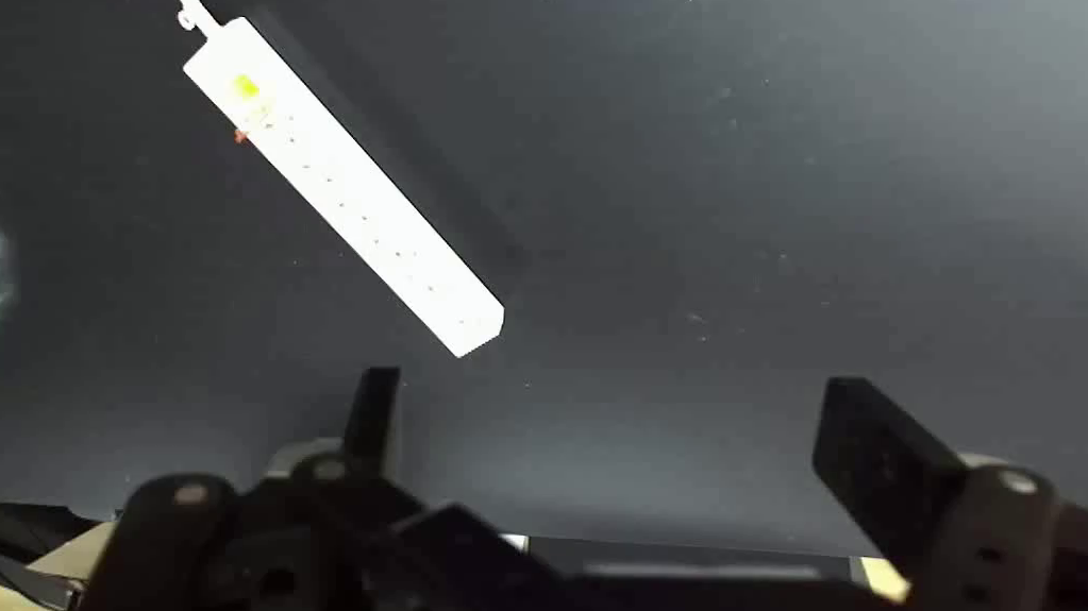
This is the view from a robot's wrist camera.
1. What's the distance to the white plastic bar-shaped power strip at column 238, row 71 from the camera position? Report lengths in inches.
I'd estimate 23 inches.
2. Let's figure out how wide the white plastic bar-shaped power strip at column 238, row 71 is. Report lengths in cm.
It's about 6 centimeters across.
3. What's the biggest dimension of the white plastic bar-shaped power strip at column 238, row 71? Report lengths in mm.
Roughly 333 millimeters at its longest.
